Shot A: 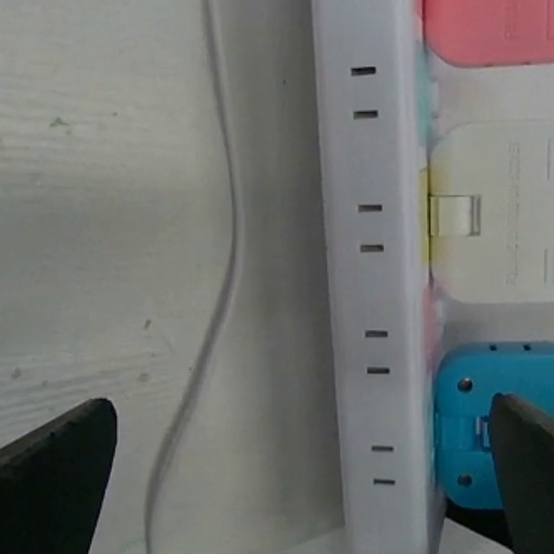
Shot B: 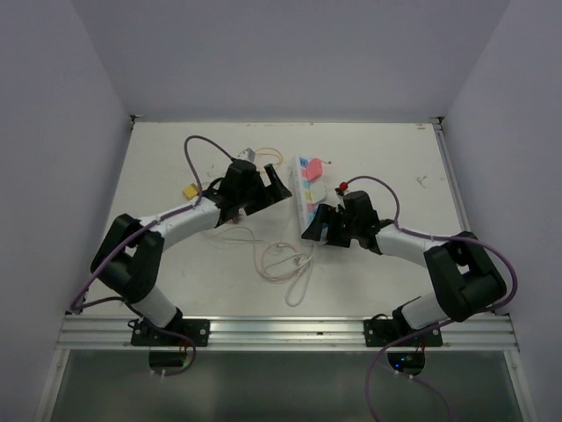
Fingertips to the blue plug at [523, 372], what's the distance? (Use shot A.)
0.122 m
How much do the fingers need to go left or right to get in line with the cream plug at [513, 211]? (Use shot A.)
Right by 0.068 m
